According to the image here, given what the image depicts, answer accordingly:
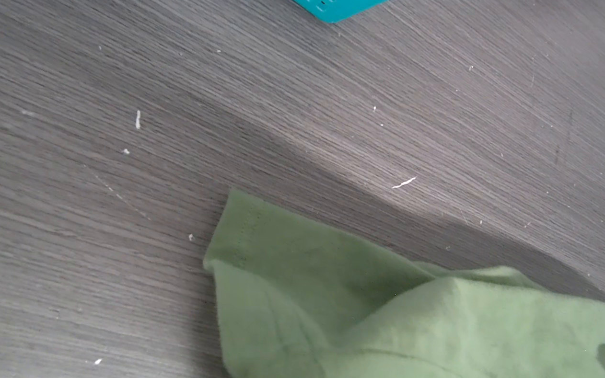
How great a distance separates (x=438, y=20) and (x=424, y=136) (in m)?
0.097

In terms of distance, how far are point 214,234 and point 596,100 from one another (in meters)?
0.434

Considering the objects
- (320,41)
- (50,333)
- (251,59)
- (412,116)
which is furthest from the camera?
(412,116)

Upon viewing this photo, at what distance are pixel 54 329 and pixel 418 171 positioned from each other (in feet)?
0.816

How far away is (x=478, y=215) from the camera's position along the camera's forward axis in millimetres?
282

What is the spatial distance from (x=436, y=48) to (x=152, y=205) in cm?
24.9

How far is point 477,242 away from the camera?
0.911 feet

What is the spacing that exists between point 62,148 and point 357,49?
200mm

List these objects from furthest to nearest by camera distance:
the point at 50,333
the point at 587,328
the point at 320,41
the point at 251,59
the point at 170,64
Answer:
1. the point at 587,328
2. the point at 320,41
3. the point at 251,59
4. the point at 170,64
5. the point at 50,333

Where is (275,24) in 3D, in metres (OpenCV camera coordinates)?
(-0.019, -0.101, 0.215)

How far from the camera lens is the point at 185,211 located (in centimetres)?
17.4

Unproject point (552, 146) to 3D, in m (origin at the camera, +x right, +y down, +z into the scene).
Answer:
(0.235, -0.037, 0.342)

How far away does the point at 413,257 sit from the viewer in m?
0.245

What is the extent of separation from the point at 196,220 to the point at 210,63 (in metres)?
0.089

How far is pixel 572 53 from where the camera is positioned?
1.250ft

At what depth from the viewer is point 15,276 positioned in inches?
5.28

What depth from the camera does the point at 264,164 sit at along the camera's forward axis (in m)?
0.200

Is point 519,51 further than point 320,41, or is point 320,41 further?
point 519,51

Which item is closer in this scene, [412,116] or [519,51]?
[412,116]

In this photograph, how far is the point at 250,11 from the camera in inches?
8.16

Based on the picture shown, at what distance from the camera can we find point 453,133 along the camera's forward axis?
28.0 centimetres

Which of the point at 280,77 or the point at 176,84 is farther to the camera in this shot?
the point at 280,77

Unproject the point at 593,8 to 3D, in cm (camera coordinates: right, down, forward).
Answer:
(32.3, -18.9, 41.3)
